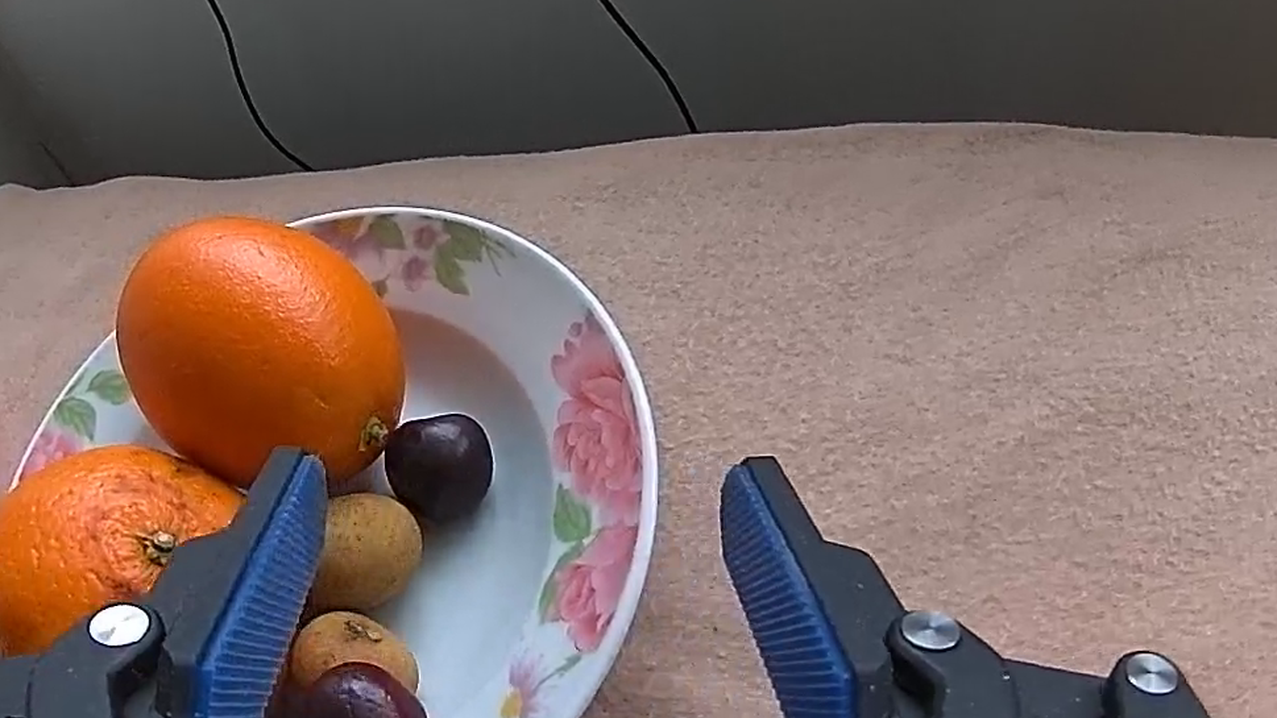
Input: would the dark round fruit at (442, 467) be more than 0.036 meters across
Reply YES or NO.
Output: NO
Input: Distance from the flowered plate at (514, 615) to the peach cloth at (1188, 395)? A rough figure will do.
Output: 0.17 meters
